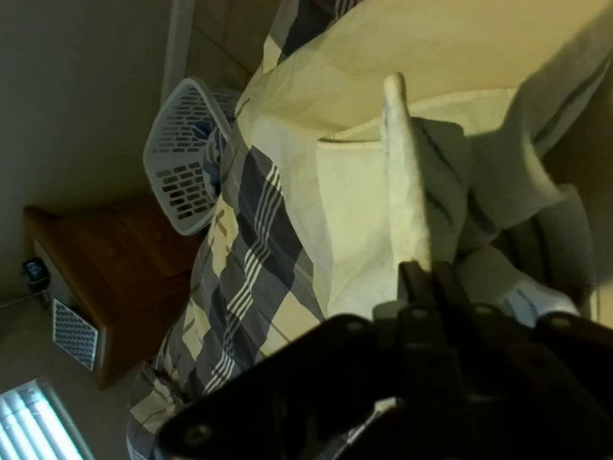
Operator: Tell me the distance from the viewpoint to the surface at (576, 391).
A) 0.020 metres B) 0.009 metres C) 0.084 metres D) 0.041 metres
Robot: C
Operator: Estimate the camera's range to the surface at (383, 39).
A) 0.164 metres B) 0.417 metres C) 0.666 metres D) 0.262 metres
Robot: B
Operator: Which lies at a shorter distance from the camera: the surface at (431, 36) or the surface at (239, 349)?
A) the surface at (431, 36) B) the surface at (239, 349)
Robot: A
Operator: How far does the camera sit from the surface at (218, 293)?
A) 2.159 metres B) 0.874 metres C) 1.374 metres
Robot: B
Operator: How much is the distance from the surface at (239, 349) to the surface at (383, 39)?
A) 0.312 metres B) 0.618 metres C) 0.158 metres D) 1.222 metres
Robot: B
